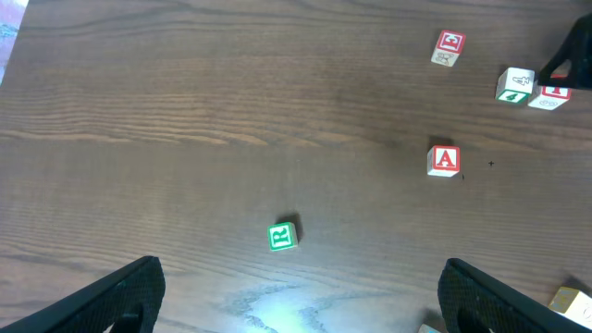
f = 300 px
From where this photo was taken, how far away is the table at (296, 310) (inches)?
about 14.6 in
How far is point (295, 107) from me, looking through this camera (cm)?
about 43.2 cm
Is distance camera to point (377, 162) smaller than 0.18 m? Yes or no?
no
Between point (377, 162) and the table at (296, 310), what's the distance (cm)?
about 21.3 cm
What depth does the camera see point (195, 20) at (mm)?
about 499 mm
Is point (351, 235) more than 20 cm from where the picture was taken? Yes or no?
yes
